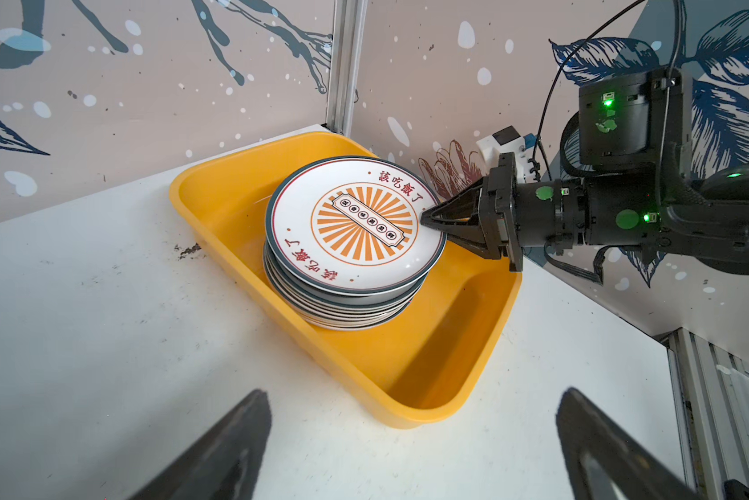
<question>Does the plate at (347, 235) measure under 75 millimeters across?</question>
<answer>No.</answer>
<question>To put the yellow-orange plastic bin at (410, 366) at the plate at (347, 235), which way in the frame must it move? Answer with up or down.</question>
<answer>Up.</answer>
